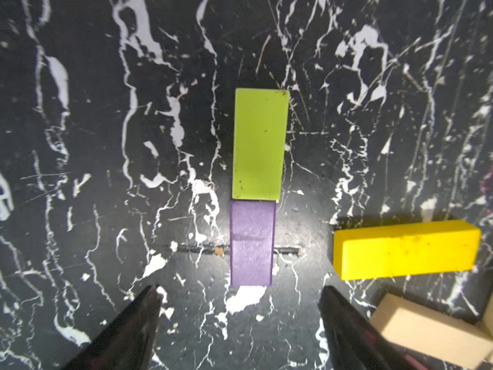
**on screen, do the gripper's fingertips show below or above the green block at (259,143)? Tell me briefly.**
The gripper's fingertips appear below the green block at (259,143) in the camera image.

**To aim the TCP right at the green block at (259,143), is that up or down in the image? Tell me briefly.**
The gripper should go up.

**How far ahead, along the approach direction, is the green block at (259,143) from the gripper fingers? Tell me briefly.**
5.4 cm ahead.

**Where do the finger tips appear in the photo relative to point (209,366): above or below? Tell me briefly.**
In the photo, the finger tips are above point (209,366).

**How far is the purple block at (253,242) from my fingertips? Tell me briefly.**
About 4.3 cm.

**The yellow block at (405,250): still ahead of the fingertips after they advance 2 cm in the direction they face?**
yes

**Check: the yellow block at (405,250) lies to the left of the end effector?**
no

